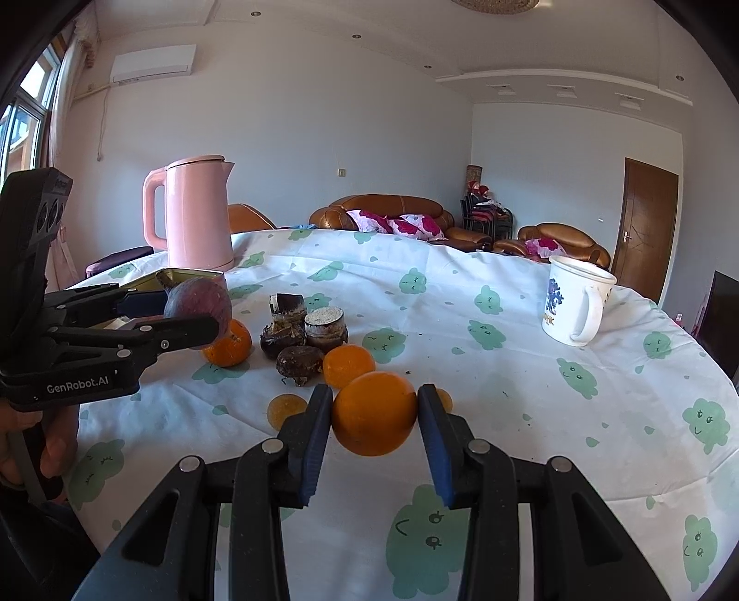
distance from camera to the cloud-print tablecloth seen at 531,393 (centimeters): 21.2
the orange seen at 229,345 depth from viewpoint (centimeters): 21.9
the spot at pixel 319,222 z-depth (centimeters): 261.1
distance from camera to the spot at pixel 404,264 (centimeters): 46.8
proximity winner the spot at pixel 209,263 vs the spot at pixel 394,391: spot at pixel 394,391
